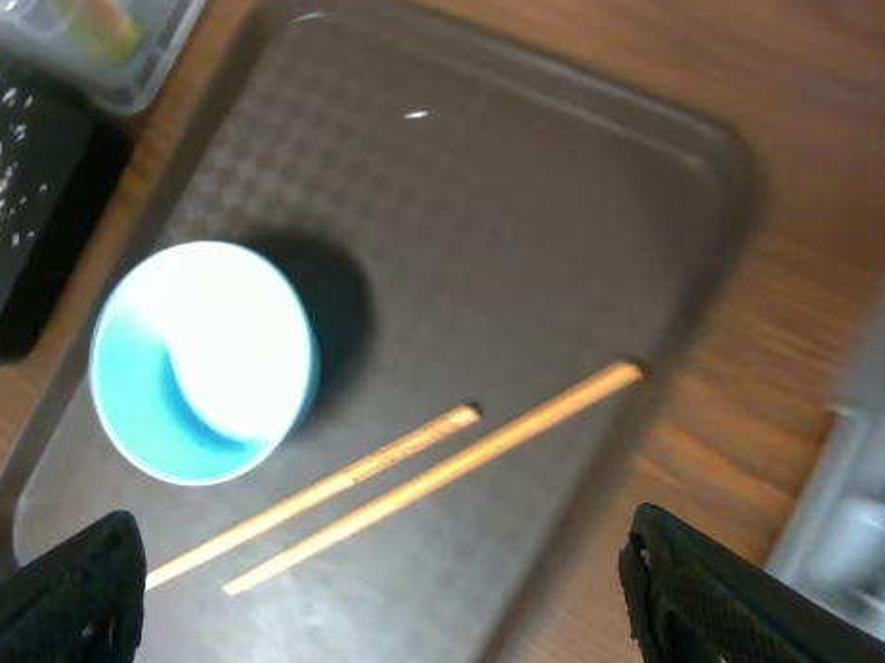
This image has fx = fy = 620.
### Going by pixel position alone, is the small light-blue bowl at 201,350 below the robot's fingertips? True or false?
False.

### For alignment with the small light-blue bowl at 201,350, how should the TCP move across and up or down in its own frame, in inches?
Shift 3.9 inches to the left and 3.3 inches down.

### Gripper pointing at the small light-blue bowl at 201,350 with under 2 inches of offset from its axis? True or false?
False

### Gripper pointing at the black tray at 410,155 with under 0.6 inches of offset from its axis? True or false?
False

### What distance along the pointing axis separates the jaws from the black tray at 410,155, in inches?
Approximately 11.0 inches.

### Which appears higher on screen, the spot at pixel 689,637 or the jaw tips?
The jaw tips are higher in the image.

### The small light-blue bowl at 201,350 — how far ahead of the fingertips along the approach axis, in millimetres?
It's 247 millimetres.

